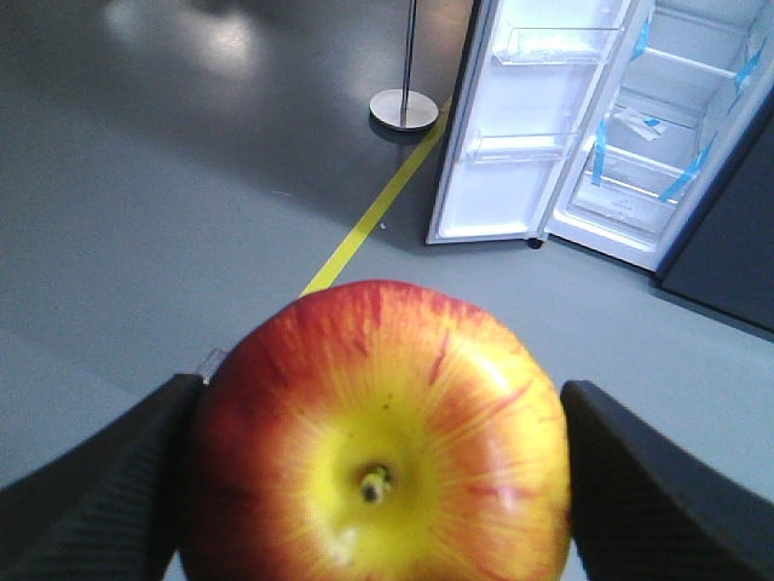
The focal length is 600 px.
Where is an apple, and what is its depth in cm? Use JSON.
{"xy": [377, 436], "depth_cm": 9.8}
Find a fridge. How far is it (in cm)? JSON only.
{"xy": [600, 114], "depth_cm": 160.7}
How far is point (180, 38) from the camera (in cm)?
262.7
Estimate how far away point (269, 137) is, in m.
2.184
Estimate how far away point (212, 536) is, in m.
0.096
